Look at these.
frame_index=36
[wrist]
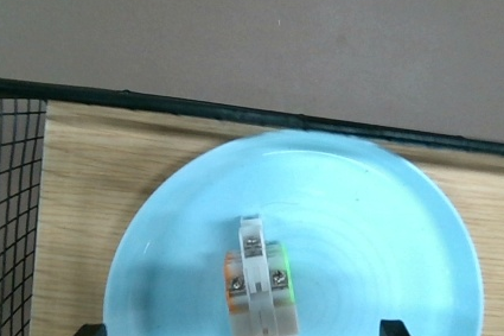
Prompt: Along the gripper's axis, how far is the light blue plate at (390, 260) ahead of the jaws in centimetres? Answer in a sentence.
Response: Measured along the approach axis, the fingertips are short of the light blue plate at (390, 260) by 7.3 cm.

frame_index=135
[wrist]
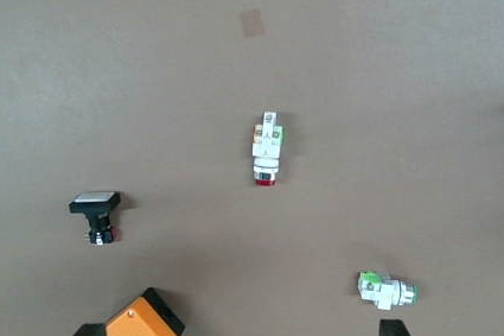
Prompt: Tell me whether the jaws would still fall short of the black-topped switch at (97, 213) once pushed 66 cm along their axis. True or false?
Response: false

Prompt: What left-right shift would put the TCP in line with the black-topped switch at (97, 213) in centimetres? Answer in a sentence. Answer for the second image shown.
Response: Seen from the wrist camera, the black-topped switch at (97, 213) is offset from the fingertips by 19.8 cm left.

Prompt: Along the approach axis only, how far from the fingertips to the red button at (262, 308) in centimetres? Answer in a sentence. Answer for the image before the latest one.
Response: Counting only the direction the gripper points, the red button at (262, 308) is ahead of the jaw tips by 3.4 cm.

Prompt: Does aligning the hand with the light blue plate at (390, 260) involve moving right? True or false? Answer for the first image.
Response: true

